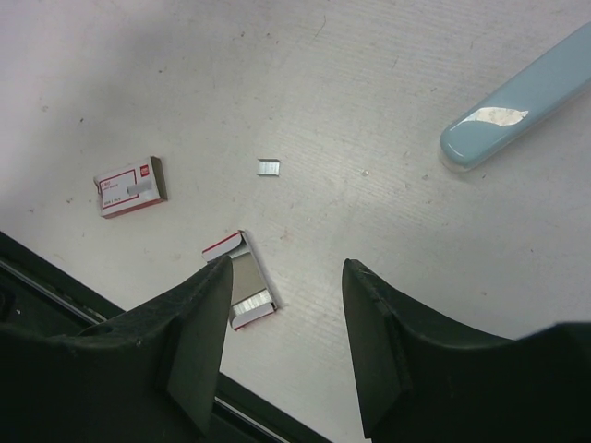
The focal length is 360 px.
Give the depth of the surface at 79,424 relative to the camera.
Approximately 2 inches.

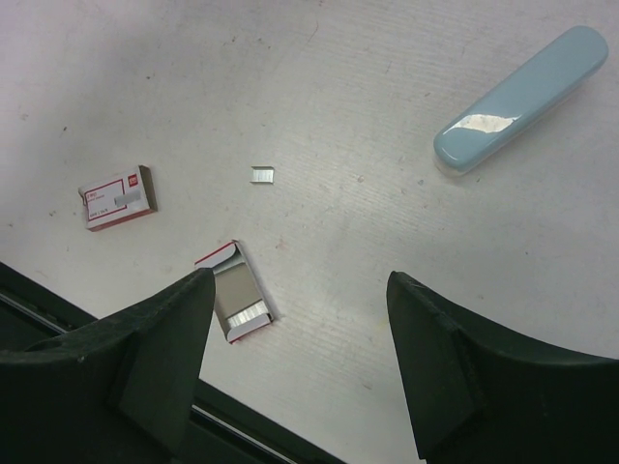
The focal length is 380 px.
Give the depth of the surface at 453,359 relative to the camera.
Approximately 3 inches.

